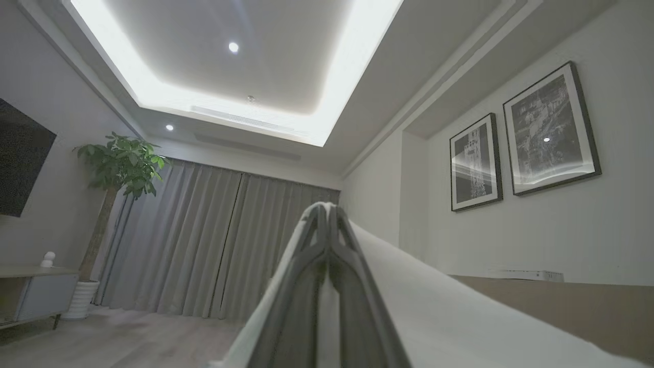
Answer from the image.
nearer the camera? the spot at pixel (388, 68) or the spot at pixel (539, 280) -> The spot at pixel (539, 280) is nearer.
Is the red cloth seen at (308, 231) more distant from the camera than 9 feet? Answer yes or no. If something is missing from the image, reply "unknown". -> unknown
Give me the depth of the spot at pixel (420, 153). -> 7.6 feet.
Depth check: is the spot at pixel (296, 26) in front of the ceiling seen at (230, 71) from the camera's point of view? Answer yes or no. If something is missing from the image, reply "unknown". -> yes
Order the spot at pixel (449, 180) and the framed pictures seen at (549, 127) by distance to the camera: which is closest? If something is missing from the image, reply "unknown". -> Should be the framed pictures seen at (549, 127).
